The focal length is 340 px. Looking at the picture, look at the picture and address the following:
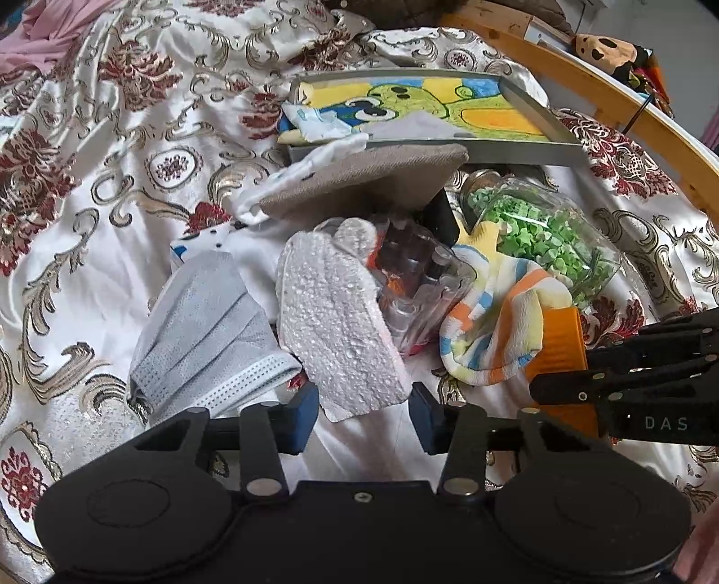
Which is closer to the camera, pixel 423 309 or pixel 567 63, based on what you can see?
pixel 423 309

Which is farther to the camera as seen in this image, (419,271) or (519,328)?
(419,271)

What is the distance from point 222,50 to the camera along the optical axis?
16.46 inches

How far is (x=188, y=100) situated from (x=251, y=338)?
0.456 metres

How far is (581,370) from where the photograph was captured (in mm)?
156

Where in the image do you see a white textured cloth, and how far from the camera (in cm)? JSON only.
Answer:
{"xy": [332, 323], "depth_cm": 16.0}

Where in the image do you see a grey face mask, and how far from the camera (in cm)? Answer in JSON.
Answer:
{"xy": [211, 319], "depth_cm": 15.5}

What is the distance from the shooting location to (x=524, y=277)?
209mm

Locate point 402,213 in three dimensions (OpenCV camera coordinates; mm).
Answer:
(26, -66, 223)

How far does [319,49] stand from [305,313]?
2.091ft

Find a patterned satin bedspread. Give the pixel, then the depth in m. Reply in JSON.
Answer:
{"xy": [112, 148], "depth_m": 0.277}

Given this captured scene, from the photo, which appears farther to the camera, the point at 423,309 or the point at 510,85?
the point at 510,85

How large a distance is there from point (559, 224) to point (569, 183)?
0.201 meters

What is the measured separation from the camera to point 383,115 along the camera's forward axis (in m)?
0.412

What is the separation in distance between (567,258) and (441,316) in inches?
5.19

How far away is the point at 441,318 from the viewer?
20.4 cm

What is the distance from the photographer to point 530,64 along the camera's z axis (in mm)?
484

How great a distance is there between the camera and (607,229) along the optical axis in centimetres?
34.6

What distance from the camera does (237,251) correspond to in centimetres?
19.4

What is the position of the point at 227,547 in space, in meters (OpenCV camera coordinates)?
(-0.023, 0.039, 0.042)
